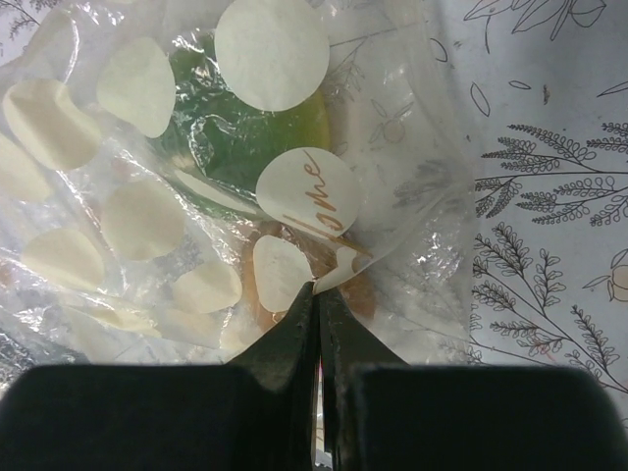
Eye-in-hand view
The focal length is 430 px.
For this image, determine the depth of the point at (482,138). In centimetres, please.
15.6 cm
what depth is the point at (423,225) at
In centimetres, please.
17.5 cm
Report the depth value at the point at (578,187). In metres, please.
0.144 m
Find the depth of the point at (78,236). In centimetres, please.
14.1 cm
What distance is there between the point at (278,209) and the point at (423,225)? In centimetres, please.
6.7 cm
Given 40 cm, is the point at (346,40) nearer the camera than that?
yes
